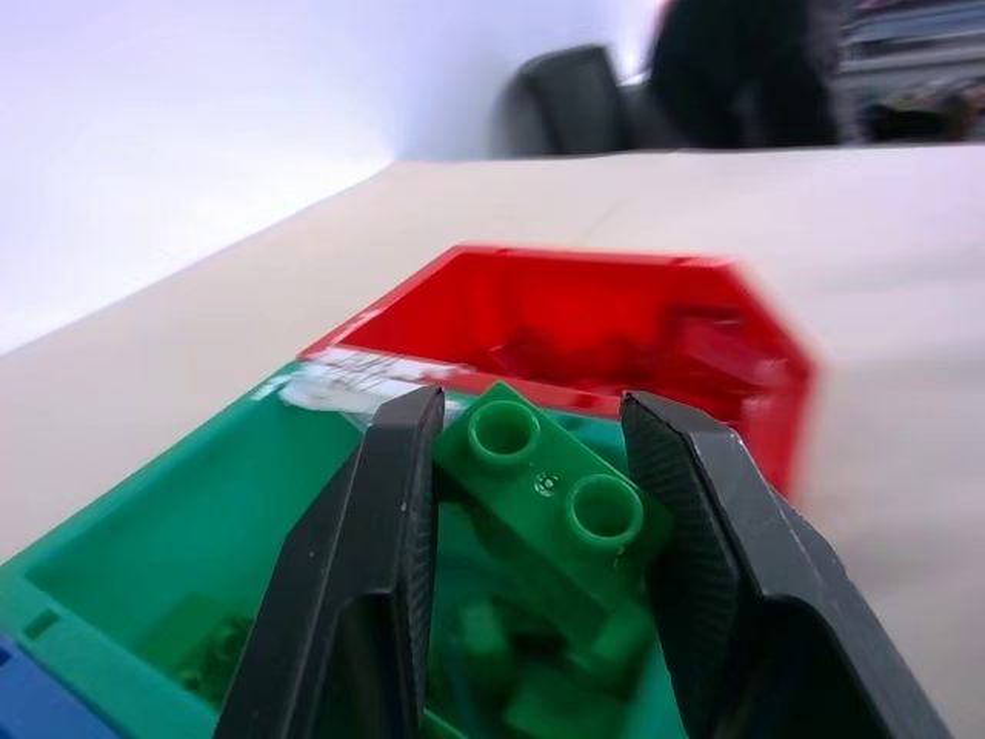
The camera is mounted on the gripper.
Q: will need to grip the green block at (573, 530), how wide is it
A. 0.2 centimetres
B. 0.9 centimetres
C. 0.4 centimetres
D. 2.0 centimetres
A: D. 2.0 centimetres
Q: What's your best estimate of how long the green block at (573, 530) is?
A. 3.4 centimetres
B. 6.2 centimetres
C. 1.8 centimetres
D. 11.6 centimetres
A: A. 3.4 centimetres
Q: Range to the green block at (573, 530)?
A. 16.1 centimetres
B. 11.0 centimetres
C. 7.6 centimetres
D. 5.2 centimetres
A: C. 7.6 centimetres
